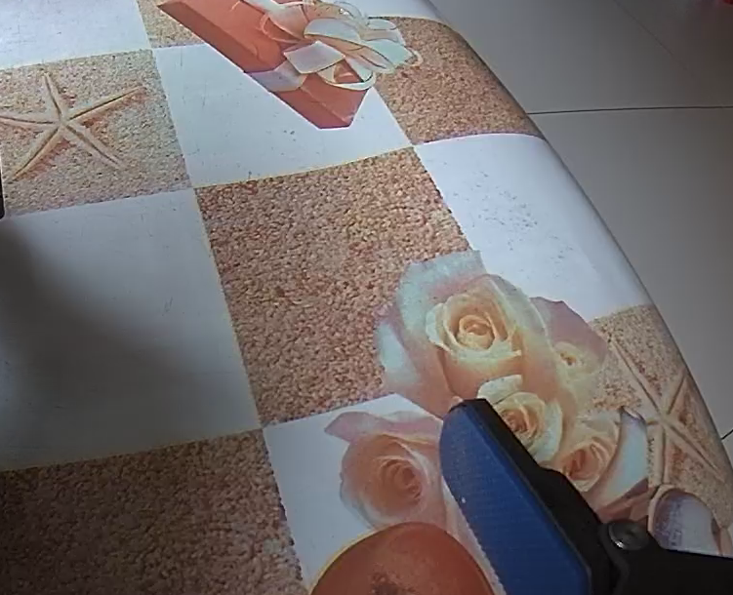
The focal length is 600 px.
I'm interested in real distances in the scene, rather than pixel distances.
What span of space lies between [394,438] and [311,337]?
3.0 cm

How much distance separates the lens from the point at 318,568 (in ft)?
0.358

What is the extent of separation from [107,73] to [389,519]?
15.6cm

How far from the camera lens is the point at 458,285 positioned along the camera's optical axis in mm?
153

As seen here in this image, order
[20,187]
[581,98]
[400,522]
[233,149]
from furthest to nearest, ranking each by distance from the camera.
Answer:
1. [581,98]
2. [233,149]
3. [20,187]
4. [400,522]

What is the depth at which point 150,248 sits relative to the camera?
140 millimetres

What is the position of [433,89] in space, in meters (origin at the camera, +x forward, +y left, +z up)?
(0.194, -0.025, 0.068)

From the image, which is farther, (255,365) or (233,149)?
(233,149)

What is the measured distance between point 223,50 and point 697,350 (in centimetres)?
103.2

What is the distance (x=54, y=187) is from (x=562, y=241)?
143 millimetres

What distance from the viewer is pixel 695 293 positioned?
1041 millimetres

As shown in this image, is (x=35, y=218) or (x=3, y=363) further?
(x=35, y=218)

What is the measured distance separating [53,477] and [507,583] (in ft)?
0.289

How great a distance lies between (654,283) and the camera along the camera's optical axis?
1024mm

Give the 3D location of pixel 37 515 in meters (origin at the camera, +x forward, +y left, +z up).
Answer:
(0.099, 0.060, -0.044)

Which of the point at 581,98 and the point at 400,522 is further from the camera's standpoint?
the point at 581,98

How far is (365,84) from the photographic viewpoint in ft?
0.623

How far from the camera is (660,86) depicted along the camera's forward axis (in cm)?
147.1

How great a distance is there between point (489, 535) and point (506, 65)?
53.38 inches

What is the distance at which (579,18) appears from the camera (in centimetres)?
158.3

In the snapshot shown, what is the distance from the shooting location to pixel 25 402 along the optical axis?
11.0 centimetres

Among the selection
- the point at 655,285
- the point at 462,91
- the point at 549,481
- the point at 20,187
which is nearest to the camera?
the point at 549,481

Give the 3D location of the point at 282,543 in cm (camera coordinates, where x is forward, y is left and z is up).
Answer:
(11.0, 1.4, -4.8)
